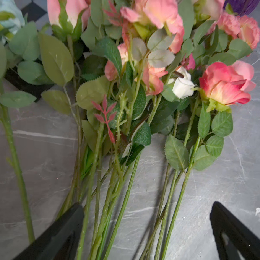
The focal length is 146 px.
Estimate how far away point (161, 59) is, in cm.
16.4
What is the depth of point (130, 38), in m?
0.168
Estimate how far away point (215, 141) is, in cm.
23.7
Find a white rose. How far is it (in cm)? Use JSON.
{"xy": [182, 87], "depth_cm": 21.5}
